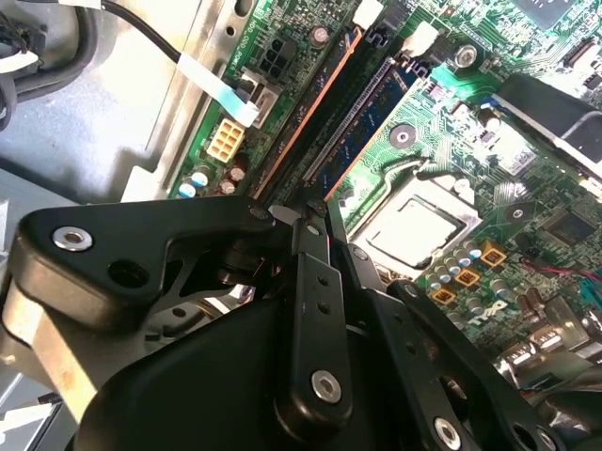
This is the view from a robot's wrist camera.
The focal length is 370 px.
[request] Camera-to-point (71, 168) range in millimeters? Number only.
[reply] 205
[request] Which is nearer to us in this shot, point (98, 67) or point (21, 243)?
[reply] point (21, 243)
[request] In this picture, how far from the camera is point (557, 178) in millimeters? Number only.
[reply] 175
[request] How do point (378, 270) and point (166, 74) compare, which is closer to the camera?
[reply] point (166, 74)
[request] Point (365, 163) — depth in millimeters? Number only.
[reply] 175
[request] Distance of point (21, 243) relative to point (365, 163) in millimeters? Number only.
[reply] 140
[request] For the log: distance between point (166, 74) and point (71, 168) in millimeters? Number only.
[reply] 82
